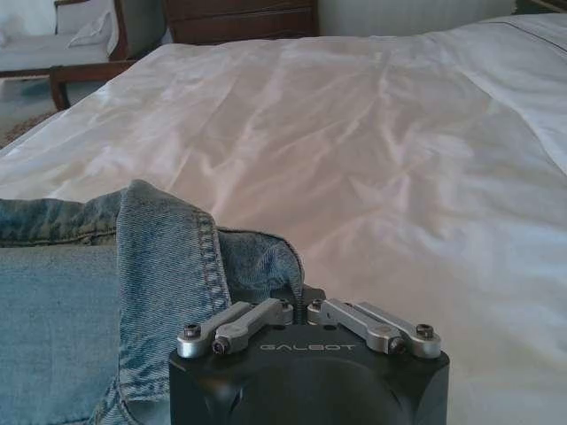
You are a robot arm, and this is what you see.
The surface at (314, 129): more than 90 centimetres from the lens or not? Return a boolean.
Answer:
False
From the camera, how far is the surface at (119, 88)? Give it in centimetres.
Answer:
100.0 centimetres.
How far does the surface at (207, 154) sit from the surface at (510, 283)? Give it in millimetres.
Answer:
506 millimetres.
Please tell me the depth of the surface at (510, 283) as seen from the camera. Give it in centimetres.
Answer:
37.1 centimetres.
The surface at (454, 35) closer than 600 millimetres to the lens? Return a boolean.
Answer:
False
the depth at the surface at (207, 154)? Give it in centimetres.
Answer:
64.5 centimetres.
